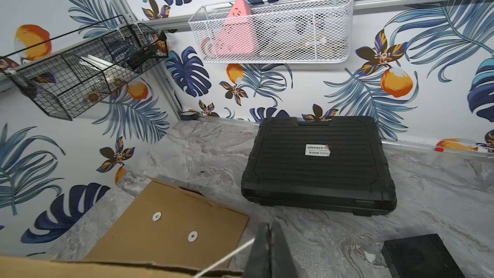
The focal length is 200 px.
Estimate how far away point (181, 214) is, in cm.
56.3
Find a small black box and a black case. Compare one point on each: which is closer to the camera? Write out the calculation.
Small black box: at (422, 267), depth ≈ 35.7 cm
Black case: at (346, 182), depth ≈ 47.3 cm
Compare the depths: 35.7 < 47.3
Closer to the camera: small black box
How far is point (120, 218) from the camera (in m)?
0.59
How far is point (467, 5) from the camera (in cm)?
40.3
